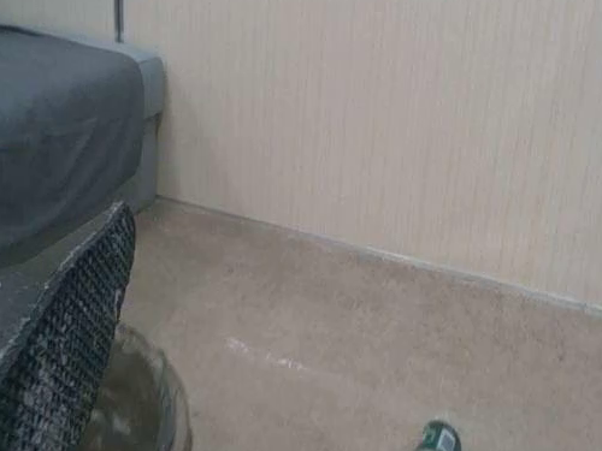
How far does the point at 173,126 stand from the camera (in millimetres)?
1405

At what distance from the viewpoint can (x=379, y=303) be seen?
3.777 feet

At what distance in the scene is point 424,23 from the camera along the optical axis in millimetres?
1151

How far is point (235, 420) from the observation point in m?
0.861

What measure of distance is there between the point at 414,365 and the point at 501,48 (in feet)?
1.621

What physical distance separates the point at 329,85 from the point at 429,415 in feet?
1.921

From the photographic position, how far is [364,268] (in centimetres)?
125.5

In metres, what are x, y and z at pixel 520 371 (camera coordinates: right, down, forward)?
(0.383, 0.191, 1.005)

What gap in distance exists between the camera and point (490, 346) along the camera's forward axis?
1.058 meters

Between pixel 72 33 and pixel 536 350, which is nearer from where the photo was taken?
pixel 536 350

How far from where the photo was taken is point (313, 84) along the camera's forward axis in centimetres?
126.4

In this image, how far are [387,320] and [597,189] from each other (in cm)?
46.7

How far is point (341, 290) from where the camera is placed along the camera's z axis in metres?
1.182

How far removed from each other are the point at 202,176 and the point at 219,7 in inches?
12.09

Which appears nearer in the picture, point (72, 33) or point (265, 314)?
point (265, 314)

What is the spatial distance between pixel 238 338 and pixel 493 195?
574 millimetres

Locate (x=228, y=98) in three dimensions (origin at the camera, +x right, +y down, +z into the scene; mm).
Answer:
(-166, -219, 1340)

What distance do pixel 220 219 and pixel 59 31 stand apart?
50.5cm

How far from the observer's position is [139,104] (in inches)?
50.60

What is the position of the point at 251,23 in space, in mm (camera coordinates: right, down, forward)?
(-109, -331, 1272)
